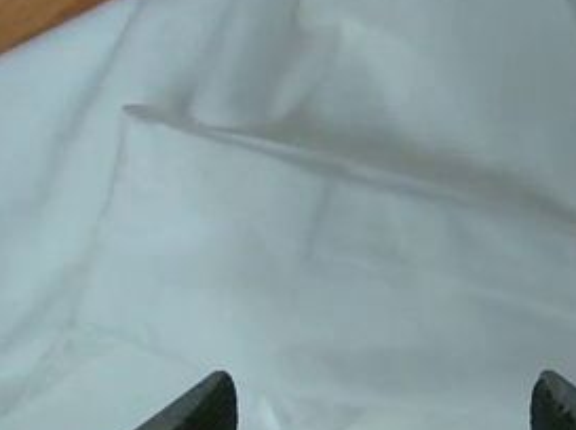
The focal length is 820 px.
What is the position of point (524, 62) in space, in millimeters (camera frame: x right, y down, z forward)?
(55, -35, 187)

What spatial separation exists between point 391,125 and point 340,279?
0.134 ft

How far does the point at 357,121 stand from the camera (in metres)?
0.209

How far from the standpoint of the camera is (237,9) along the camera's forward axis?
208mm

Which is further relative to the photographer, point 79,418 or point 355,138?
point 79,418

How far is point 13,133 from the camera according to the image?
0.877ft

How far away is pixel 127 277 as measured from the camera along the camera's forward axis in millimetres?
228

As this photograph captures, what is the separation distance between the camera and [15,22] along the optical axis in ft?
0.842

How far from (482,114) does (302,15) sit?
49 mm

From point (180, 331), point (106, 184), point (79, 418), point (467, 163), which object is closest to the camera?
point (467, 163)

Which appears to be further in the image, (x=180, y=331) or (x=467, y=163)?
(x=180, y=331)

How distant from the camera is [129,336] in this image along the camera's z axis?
0.239 m

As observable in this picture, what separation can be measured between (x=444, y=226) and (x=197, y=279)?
0.066m

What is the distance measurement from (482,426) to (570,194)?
0.232ft

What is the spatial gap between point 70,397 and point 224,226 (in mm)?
113

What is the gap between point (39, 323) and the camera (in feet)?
0.930

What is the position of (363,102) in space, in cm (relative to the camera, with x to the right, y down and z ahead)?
(2.0, -2.8, 20.8)

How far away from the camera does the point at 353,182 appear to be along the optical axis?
0.202 meters

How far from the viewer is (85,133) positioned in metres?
0.255

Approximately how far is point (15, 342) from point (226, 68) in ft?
0.452

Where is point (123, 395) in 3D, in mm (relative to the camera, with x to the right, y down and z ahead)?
(-54, 60, 275)

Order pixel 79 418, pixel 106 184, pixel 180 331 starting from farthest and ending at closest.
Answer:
1. pixel 79 418
2. pixel 106 184
3. pixel 180 331
